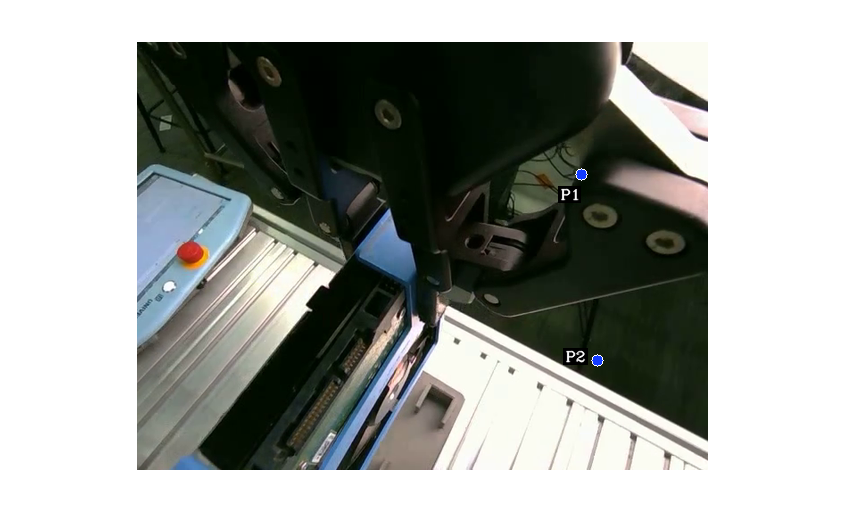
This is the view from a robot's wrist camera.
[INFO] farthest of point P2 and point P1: Point P2
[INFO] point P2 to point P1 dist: 139.0cm
